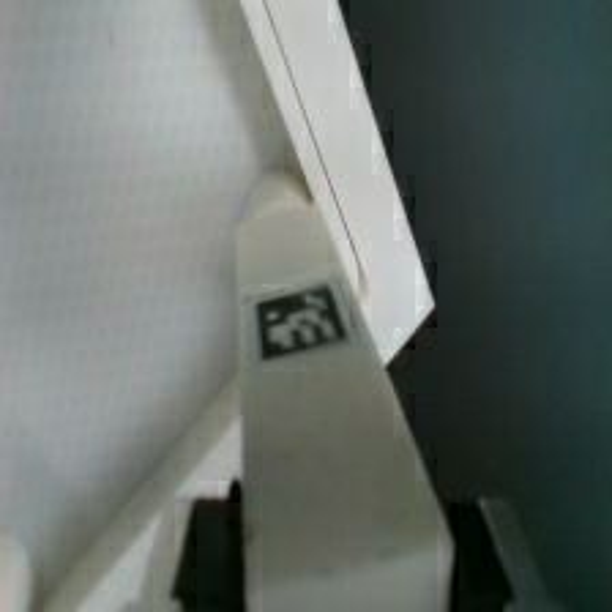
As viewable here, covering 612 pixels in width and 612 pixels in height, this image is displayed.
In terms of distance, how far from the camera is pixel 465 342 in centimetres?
22.0

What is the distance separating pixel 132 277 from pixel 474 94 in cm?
15.6

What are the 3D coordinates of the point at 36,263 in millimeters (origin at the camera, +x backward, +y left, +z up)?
(-179, 113, 9)

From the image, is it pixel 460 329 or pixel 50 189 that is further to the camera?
pixel 460 329

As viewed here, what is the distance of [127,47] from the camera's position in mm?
168

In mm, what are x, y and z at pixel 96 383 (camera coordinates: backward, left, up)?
(-194, 96, -21)

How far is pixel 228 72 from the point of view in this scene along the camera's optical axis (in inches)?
6.89

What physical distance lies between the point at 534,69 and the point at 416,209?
6.2cm

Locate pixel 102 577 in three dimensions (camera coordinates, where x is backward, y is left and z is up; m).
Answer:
(-0.189, 0.091, -0.068)

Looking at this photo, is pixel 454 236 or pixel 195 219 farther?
pixel 454 236

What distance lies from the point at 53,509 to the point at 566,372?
0.860ft

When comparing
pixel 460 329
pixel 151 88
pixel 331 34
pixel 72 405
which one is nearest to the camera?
pixel 331 34

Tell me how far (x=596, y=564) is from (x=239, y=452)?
0.230 meters

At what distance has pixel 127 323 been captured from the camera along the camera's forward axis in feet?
0.624

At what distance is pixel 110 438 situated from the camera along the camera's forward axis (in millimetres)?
200

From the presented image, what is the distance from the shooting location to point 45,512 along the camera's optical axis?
0.666 feet

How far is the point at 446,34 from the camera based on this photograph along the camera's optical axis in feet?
0.609

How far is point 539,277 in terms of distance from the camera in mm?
217

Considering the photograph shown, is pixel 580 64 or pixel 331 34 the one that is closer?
pixel 331 34

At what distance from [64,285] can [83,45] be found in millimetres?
57

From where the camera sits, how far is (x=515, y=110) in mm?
197

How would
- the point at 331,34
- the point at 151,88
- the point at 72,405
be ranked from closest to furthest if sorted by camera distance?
1. the point at 331,34
2. the point at 151,88
3. the point at 72,405

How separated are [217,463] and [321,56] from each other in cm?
10.1
